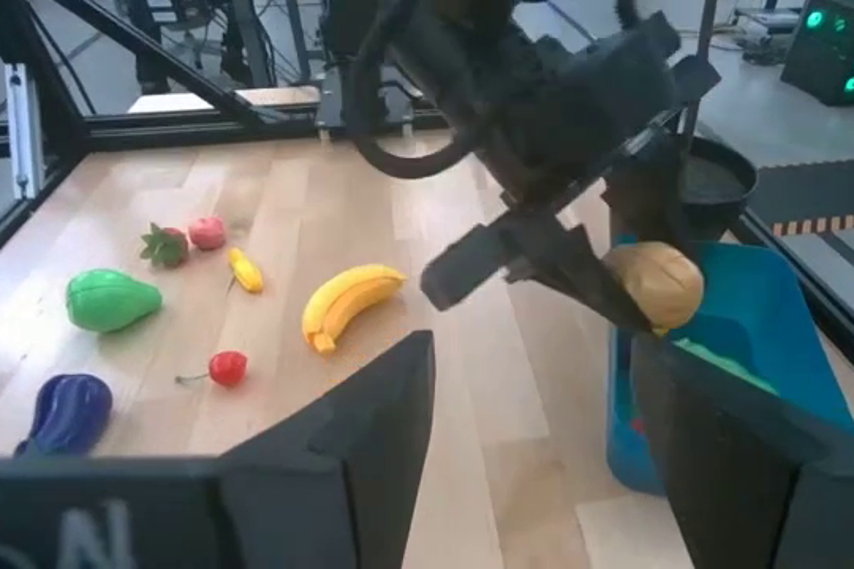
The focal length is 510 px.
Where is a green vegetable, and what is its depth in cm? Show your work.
Location: (111, 299)
Opposite edges: (114, 271), (114, 329)
Apparent size = 329 - 271 = 58 px
True size ≈ 4.5 cm
Distance = focal length * true size / apparent size = 510 * 4.5 / 58 = 39.6 cm
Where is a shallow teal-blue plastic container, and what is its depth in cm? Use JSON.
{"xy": [750, 324], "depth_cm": 41.2}
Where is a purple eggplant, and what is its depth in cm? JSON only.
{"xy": [76, 397], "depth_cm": 32.4}
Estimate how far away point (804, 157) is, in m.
2.420
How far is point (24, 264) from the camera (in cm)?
47.4
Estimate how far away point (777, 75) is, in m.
3.291
